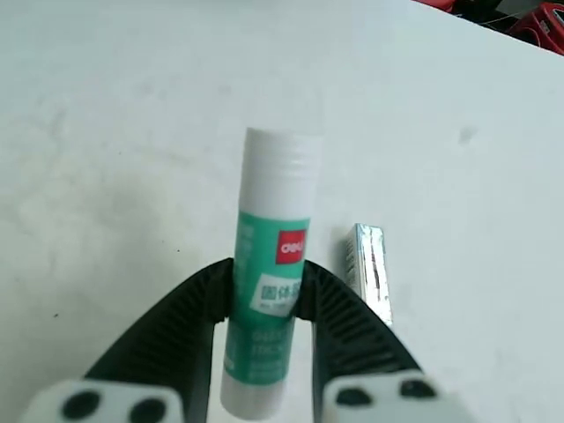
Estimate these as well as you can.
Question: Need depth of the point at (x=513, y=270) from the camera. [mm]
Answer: 245 millimeters

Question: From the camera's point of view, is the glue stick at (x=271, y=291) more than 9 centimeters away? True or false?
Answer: true

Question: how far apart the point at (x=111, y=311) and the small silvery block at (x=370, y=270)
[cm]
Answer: 12.1 centimeters

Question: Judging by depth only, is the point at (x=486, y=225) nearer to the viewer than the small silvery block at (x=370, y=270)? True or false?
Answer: false

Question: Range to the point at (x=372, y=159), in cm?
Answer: 26.4 centimeters

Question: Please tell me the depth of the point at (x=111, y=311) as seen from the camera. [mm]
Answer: 170 millimeters

